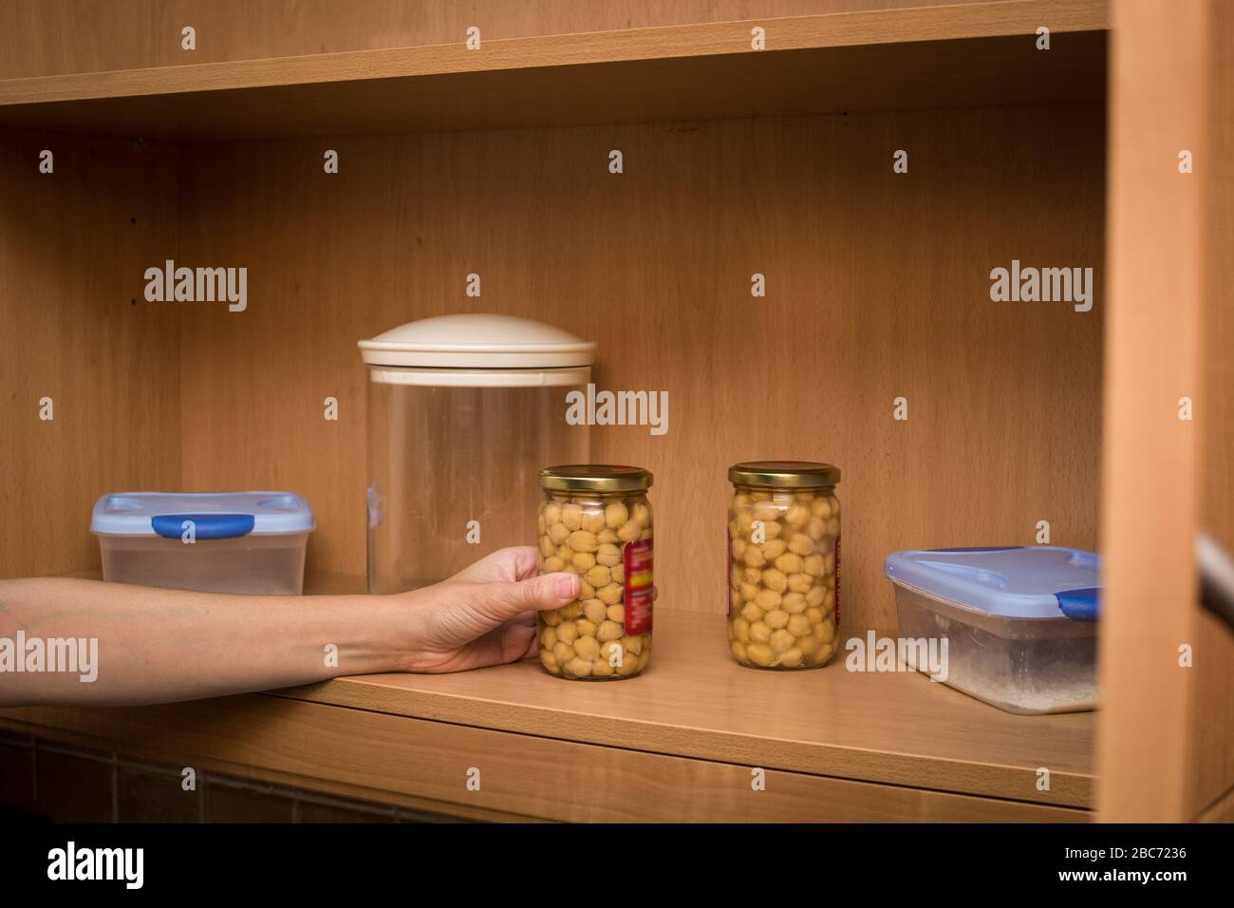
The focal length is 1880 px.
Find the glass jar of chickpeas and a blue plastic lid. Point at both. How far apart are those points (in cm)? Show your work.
Glass jar of chickpeas: at (605, 568), depth ≈ 121.5 cm
Blue plastic lid: at (1006, 578), depth ≈ 118.0 cm
Gap in the image plane ≈ 25.1 cm
Depth gap = 121.5 - 118.0 = 3.5 cm
Distance = √(gap in the image plane² + depth gap²) = √(25.1² + 3.5²) = 25.3 cm
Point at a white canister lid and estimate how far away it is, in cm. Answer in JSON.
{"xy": [477, 344], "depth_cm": 130.4}
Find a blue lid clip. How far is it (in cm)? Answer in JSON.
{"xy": [204, 525], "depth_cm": 136.7}
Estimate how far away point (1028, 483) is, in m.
1.311
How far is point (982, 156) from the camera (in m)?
1.307
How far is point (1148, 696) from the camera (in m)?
0.762
